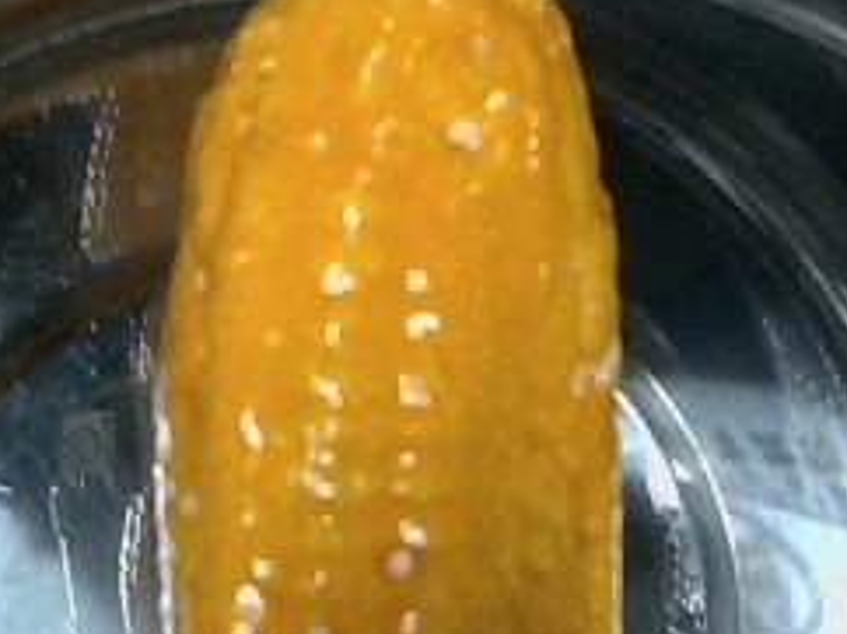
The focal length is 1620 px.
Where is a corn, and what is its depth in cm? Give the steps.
Pixel: (386, 436)
Edge pixels: (159, 455), (614, 452)
Span in the image = √((614 − 159)² + (455 − 452)²) = 455 px
Physical span ≈ 4.1 cm
Depth = focal length × physical span ÷ span in the image = 1620 × 4.1 ÷ 455 = 14.6 cm
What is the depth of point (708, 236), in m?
0.223
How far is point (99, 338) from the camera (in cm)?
23.3
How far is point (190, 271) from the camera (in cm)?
14.8
